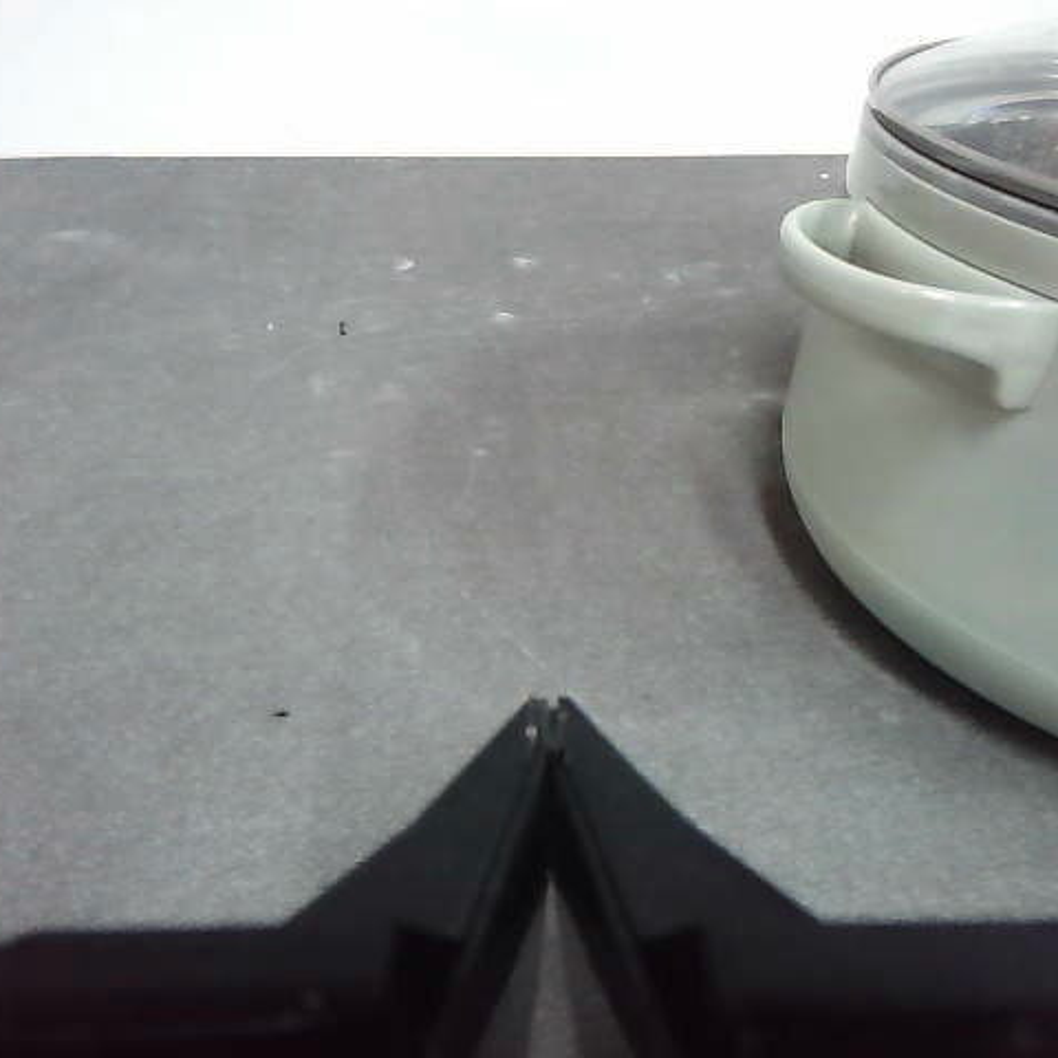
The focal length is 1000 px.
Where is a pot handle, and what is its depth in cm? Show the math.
Position in the image: (968, 314)
Endpoints: (780, 227), (1047, 363)
Size in pixels = √((1047 - 780)² + (363 - 227)²) = 300 px
Actual size ≈ 6.6 cm
Depth = focal length × actual size / size in pixels = 1000 × 6.6 / 300 = 22.0 cm
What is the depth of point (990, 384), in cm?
21.9
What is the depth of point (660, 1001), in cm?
6.8
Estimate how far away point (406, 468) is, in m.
0.371
